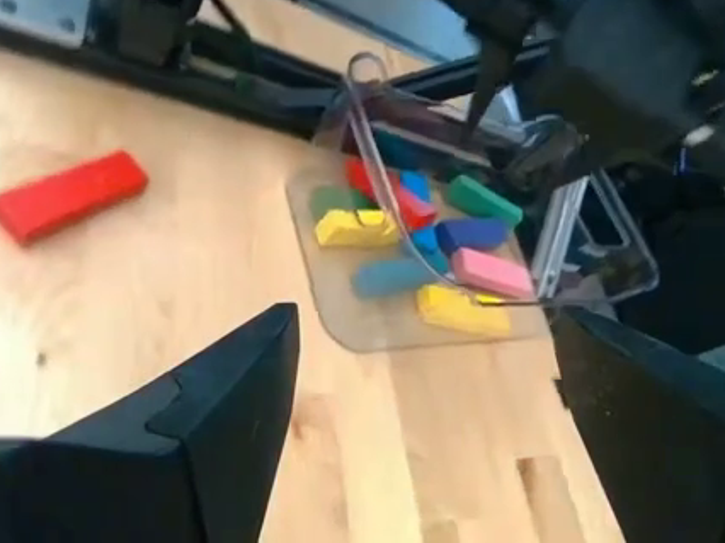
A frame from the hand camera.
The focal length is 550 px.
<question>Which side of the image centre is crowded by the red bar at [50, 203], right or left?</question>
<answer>left</answer>
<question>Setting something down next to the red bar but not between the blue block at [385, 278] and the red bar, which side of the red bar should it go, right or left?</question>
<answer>left</answer>
